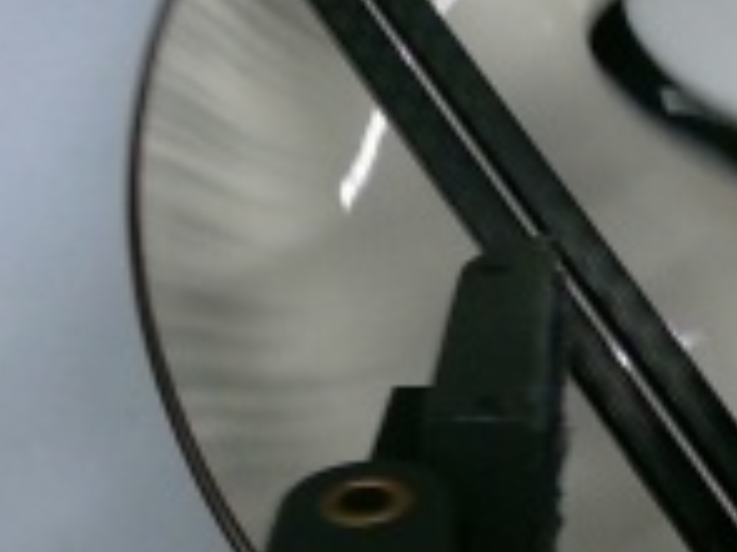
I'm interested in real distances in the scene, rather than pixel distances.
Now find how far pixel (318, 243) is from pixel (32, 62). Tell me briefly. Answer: It comes to 6.7 cm.
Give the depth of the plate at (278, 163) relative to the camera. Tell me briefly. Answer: Maybe 14.9 cm.
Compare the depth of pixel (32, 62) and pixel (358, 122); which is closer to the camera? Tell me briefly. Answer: Pixel (358, 122), it seems.
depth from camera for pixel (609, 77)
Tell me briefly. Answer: The camera is 5.9 cm from pixel (609, 77).
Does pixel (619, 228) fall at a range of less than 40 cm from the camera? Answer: yes
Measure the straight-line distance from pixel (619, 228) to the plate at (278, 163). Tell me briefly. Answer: 4.6 cm or so.
